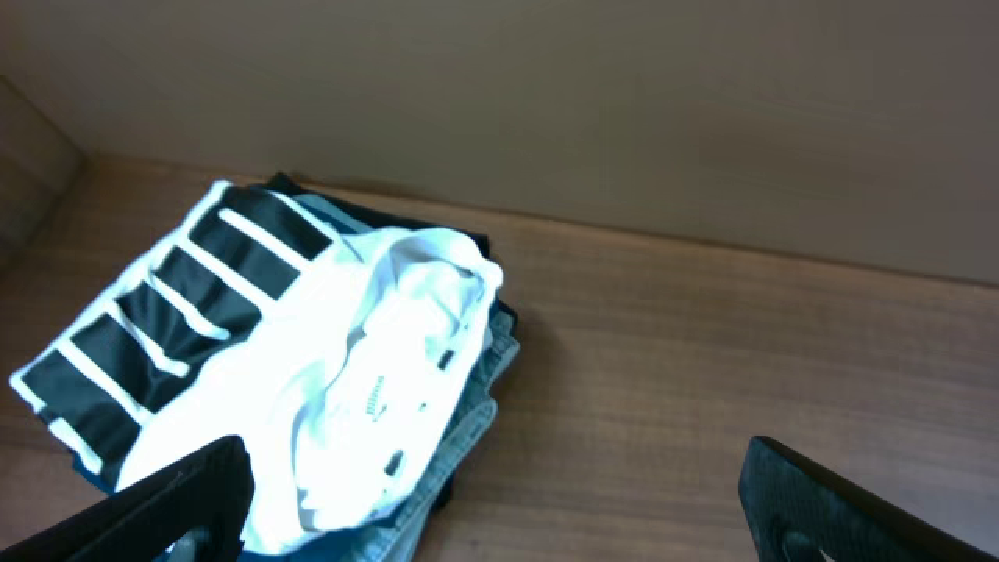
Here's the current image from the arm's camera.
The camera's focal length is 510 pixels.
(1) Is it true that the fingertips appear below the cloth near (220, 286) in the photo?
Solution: yes
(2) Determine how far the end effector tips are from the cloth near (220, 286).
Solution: about 10.1 inches
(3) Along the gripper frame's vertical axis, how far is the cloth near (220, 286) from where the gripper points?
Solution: down 2.3 inches
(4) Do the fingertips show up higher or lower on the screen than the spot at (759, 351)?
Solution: lower
